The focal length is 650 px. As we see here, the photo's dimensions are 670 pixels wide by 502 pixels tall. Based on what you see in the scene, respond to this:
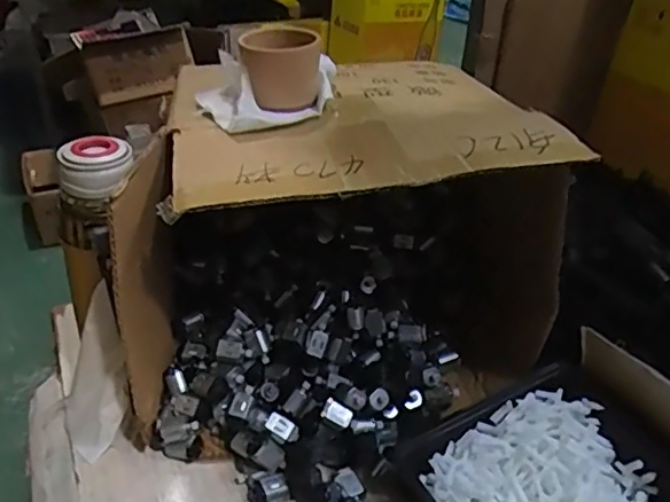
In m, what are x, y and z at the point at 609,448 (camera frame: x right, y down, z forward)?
(0.196, 0.142, 0.463)

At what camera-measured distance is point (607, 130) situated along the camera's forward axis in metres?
0.750

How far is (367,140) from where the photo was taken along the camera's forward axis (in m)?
0.478

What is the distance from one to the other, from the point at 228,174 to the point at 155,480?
24.4 centimetres

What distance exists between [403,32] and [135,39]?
803 mm

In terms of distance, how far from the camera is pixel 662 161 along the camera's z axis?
0.686 metres

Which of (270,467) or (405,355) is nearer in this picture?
(270,467)

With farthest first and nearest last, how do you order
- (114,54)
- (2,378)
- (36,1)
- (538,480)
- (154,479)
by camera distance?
(36,1) > (114,54) > (2,378) > (154,479) > (538,480)

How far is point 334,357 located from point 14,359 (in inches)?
51.86

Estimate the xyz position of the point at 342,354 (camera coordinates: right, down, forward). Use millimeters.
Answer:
(6, 86, 536)

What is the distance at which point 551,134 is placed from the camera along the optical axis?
47.6 cm

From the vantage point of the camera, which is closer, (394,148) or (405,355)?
(394,148)

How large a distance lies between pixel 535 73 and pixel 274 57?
1.177 feet

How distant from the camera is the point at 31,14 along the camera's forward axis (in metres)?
2.170

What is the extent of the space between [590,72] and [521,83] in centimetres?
9.6

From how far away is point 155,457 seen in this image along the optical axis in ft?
1.676

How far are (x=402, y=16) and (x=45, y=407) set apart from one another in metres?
1.725

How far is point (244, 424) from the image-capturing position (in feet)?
1.650

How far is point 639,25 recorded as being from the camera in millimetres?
714

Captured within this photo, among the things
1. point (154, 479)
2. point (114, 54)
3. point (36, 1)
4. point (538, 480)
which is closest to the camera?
point (538, 480)

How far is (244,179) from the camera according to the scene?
42.5 cm

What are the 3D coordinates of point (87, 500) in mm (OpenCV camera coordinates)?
(-180, 182, 471)

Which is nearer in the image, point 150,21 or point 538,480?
point 538,480
